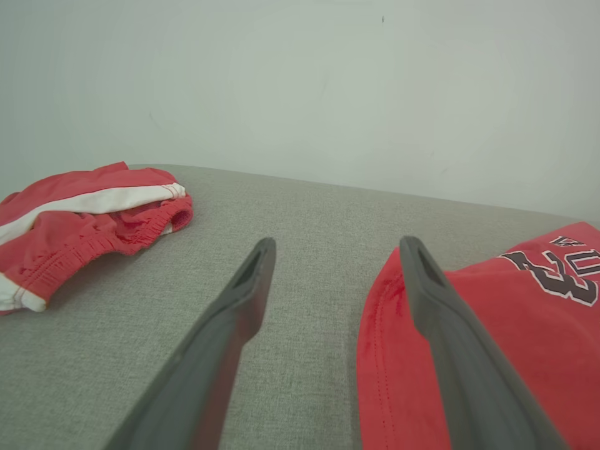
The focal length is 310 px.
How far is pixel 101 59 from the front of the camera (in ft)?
1.902

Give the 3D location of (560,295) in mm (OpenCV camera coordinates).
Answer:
(211, 57, 214)

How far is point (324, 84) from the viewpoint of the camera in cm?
56.2

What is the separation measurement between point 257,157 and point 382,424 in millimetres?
555

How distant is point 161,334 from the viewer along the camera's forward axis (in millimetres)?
211

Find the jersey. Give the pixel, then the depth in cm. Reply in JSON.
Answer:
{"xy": [559, 350], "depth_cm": 18.1}

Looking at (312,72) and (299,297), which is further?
(312,72)

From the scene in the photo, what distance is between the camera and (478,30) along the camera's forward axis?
49.7cm

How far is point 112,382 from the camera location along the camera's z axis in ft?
0.605

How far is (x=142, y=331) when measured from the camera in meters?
0.213

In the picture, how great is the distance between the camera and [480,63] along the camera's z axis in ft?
1.701

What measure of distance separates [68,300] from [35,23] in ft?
1.970

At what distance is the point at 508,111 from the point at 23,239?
28.56 inches

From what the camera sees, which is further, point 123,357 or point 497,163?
point 497,163

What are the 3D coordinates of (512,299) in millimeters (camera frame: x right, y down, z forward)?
(155, 54, 199)

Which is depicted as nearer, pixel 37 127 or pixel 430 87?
pixel 430 87

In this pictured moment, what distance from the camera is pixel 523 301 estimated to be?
0.648ft

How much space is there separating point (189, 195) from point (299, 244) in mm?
145
